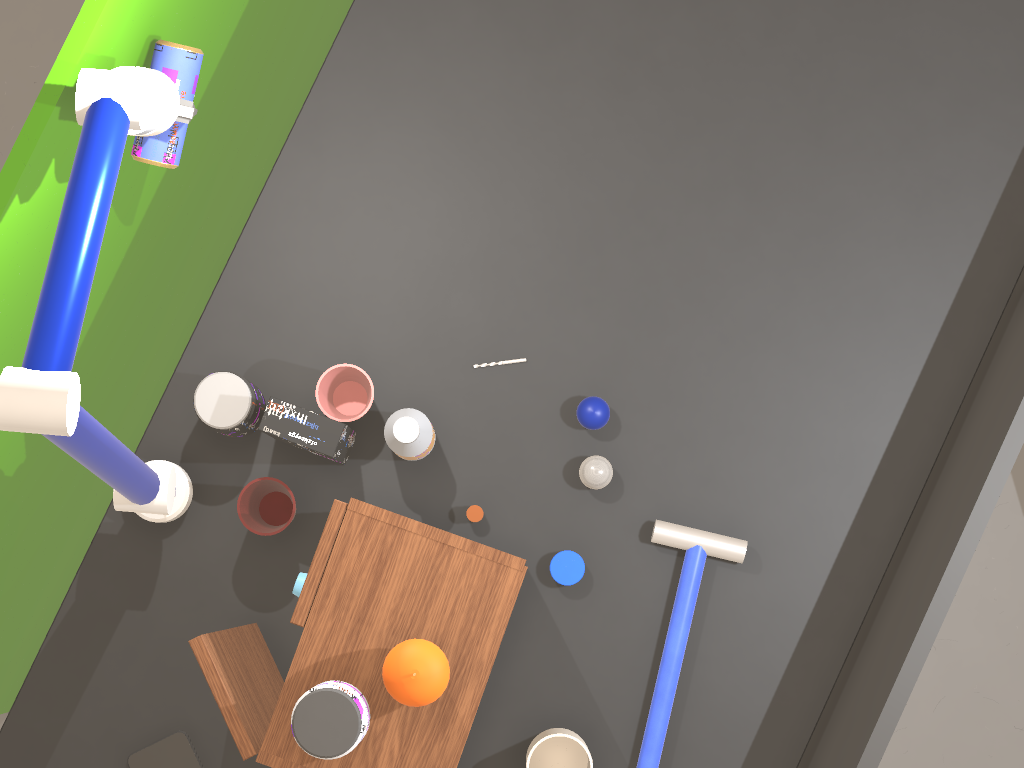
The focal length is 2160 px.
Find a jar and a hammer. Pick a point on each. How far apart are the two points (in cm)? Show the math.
Jar: pixel (229, 404), depth ≈ 243.5 cm
Hammer: pixel (680, 622), depth ≈ 252.2 cm
Offset across the image ≈ 57.5 cm
Depth offset = 252.2 - 243.5 = 8.7 cm
Distance = √(offset across the image² + depth offset²) = √(57.5² + 8.7²) = 58.2 cm
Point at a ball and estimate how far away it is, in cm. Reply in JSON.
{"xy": [593, 413], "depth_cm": 252.9}
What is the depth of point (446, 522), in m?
2.558
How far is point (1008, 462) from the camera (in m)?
2.290
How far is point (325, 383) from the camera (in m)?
2.511
